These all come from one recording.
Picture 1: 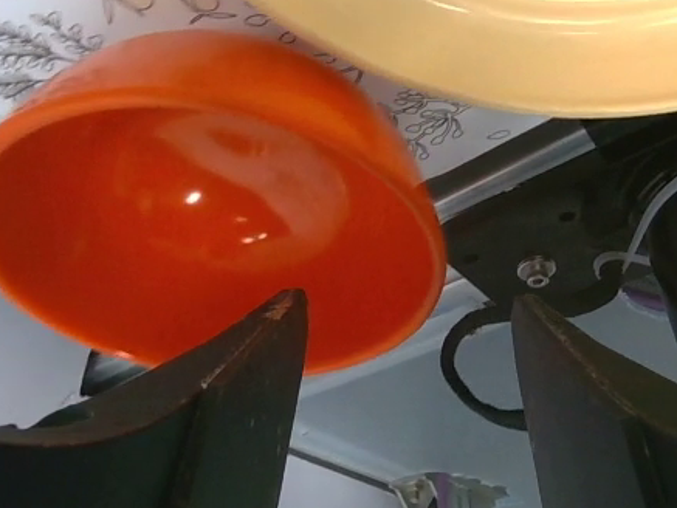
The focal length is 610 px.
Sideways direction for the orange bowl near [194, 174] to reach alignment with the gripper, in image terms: right.
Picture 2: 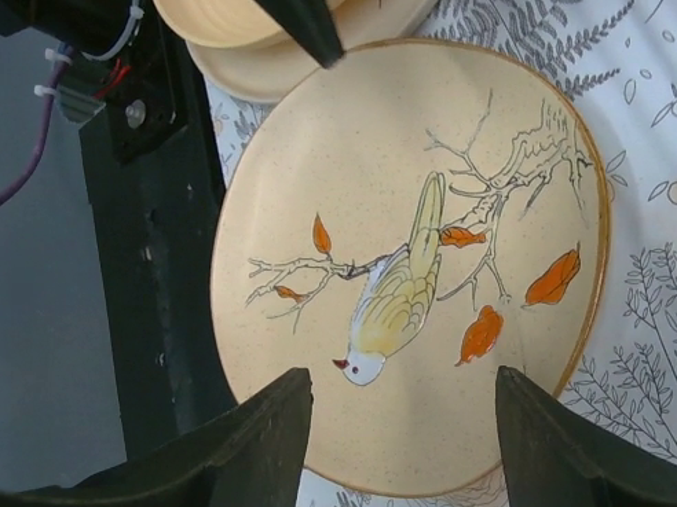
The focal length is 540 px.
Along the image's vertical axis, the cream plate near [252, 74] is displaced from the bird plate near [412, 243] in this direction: up.
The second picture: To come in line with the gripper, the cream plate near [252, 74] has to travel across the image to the right.
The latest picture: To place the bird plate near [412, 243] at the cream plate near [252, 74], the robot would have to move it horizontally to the left in the image.
